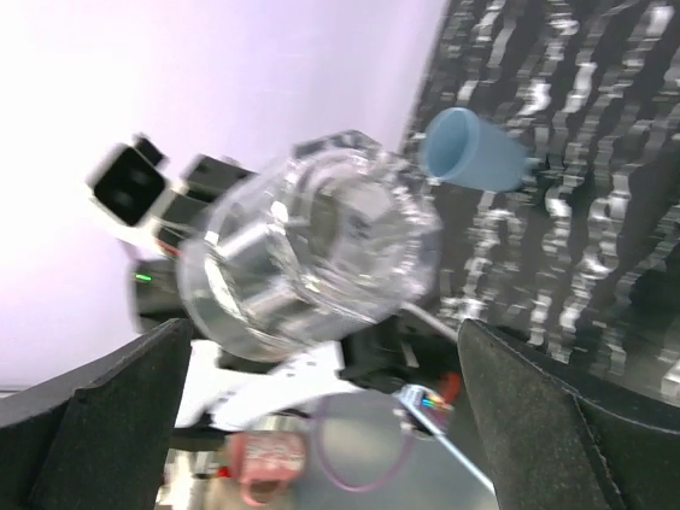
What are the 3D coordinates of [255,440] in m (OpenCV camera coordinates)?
(-0.149, 0.325, 0.811)

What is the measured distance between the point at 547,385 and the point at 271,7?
71.5 cm

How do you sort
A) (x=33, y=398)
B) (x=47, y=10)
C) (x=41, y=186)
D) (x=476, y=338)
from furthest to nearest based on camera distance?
(x=41, y=186), (x=47, y=10), (x=476, y=338), (x=33, y=398)

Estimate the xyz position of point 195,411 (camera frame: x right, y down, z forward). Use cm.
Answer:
(-16.7, 18.1, 53.5)

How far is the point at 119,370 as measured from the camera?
99mm

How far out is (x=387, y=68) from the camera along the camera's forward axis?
78.5cm

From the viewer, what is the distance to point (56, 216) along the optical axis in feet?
2.082

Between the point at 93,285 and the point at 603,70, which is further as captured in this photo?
the point at 93,285

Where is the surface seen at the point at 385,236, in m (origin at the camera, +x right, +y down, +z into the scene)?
(0.015, -0.006, 0.162)

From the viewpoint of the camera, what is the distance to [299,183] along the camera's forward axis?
5.96 inches

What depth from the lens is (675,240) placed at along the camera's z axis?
0.399 metres

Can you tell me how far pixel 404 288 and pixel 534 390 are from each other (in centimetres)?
7.3

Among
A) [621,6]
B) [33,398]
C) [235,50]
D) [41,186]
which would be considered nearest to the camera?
[33,398]

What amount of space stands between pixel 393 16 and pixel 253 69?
24.8 cm

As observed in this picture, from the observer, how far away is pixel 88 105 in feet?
2.016

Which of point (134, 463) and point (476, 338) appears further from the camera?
point (476, 338)

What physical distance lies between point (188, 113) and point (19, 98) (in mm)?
206

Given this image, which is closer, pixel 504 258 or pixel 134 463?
pixel 134 463

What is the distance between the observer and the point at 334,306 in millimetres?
159

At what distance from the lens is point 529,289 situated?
512 millimetres

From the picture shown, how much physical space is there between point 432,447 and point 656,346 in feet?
0.957

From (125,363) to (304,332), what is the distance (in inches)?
3.07

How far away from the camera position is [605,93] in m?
0.478
